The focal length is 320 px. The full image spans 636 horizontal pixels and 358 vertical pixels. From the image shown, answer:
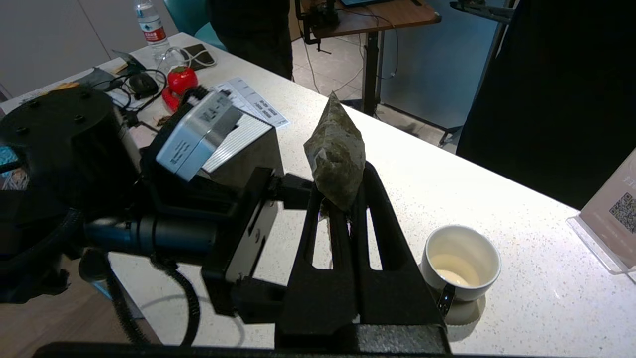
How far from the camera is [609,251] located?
1.513ft

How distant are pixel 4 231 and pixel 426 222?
0.514 m

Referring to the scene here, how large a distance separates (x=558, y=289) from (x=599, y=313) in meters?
0.048

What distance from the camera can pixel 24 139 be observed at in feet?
0.567

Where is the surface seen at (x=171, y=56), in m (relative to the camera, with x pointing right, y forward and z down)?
(-0.500, 1.067, -0.413)

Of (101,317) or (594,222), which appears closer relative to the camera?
(594,222)

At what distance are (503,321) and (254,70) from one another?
888 millimetres

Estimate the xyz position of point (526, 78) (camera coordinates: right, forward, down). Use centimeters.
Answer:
(40.7, 62.5, -20.0)

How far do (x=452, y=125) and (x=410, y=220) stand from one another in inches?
56.28

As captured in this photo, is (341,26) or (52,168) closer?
(52,168)

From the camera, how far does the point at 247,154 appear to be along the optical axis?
0.504 meters

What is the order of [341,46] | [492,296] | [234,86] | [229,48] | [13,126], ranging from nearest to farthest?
[13,126]
[492,296]
[234,86]
[229,48]
[341,46]

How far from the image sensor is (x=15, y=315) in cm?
142.3

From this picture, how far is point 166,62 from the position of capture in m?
1.046

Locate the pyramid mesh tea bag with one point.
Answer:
[335, 156]

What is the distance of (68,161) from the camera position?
0.586ft

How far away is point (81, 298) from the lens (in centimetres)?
144.3

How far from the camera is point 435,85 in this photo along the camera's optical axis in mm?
1689
